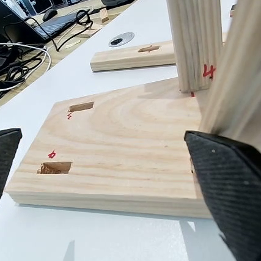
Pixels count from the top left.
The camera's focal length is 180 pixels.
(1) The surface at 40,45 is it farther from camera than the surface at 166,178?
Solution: yes
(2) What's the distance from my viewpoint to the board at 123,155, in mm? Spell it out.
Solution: one hundred fifty-six millimetres
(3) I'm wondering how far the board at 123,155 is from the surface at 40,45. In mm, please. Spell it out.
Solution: six hundred sixty-two millimetres
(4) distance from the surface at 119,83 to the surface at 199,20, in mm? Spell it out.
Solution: one hundred forty-eight millimetres
